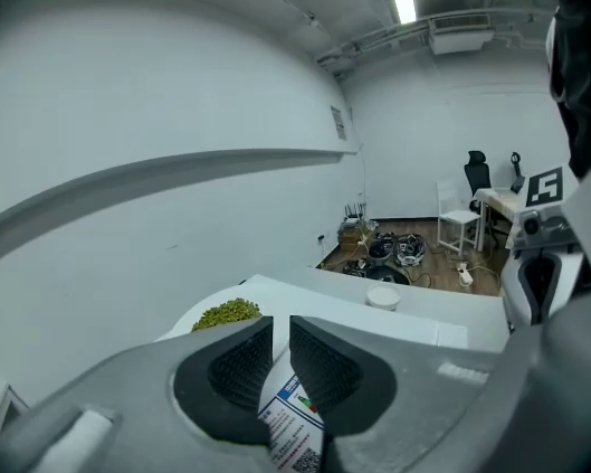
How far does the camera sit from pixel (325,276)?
Roughly 718 millimeters from the viewpoint.
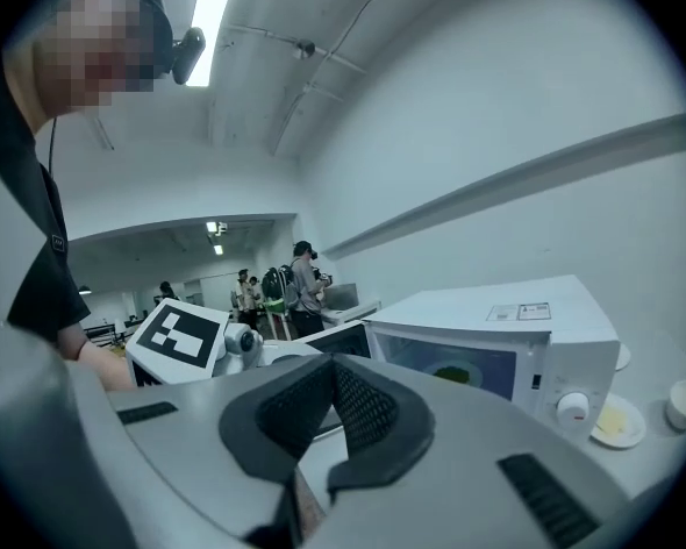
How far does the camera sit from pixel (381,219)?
Roughly 1582 millimeters from the viewpoint.
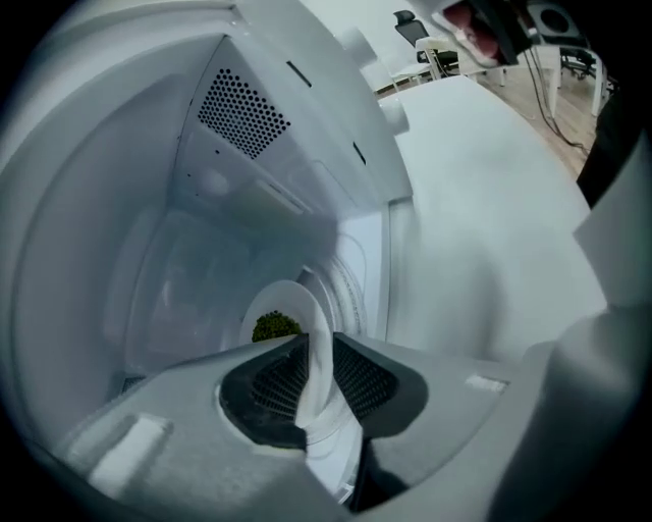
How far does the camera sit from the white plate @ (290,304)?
Roughly 144 millimeters from the viewpoint.
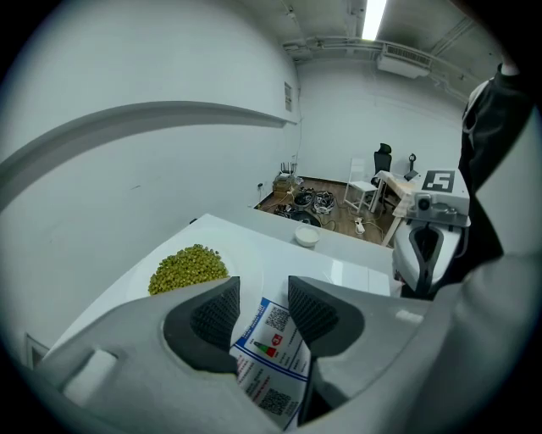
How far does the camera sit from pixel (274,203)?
Roughly 2346 millimeters from the viewpoint.
